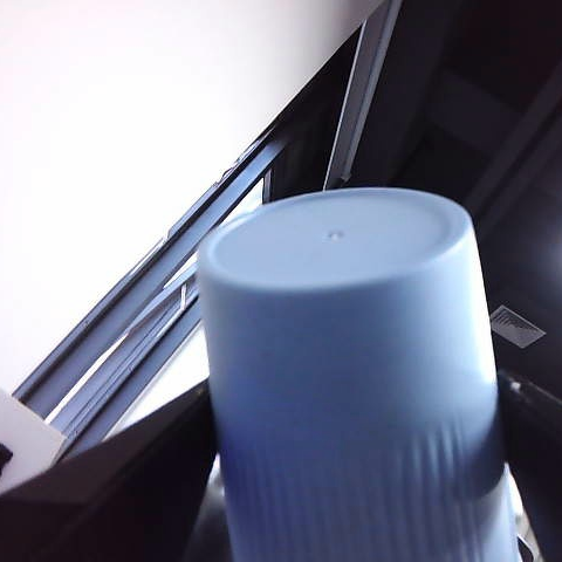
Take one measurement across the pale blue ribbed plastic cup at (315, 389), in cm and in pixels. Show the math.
Physical size: about 5.8 cm
Edges: (212, 402), (494, 367)
Size in the image = sqrt((494 - 212)^2 + (402 - 367)^2) = 284 px
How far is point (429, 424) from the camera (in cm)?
9.6
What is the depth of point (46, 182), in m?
0.909
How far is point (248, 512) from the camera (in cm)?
10.5
